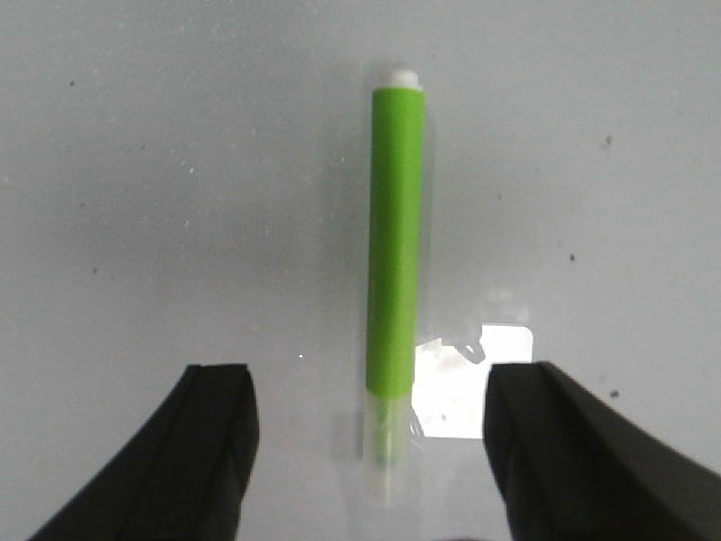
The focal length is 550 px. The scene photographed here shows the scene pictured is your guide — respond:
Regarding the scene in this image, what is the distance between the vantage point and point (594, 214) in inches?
7.05

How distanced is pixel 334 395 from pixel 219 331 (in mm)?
44

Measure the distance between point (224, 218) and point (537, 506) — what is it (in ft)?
0.438

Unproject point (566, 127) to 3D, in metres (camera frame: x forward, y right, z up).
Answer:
(0.176, 0.064, 0.041)

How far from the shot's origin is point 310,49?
0.574ft

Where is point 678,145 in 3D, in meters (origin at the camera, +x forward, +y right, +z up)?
(0.176, 0.099, 0.036)

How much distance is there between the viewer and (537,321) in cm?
18.2

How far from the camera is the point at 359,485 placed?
18.8 centimetres

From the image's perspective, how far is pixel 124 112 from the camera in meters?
0.179

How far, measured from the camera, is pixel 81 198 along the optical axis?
0.596ft

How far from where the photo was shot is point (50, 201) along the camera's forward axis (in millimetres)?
182

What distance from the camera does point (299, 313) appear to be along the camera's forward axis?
7.23 inches

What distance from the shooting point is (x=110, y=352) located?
7.34 inches

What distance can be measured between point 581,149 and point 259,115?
0.103 meters

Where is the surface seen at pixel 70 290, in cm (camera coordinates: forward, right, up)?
(18.5, -9.8, -1.0)

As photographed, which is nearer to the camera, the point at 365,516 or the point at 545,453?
the point at 545,453

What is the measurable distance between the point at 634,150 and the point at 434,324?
0.084m

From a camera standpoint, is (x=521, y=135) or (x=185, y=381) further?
(x=521, y=135)
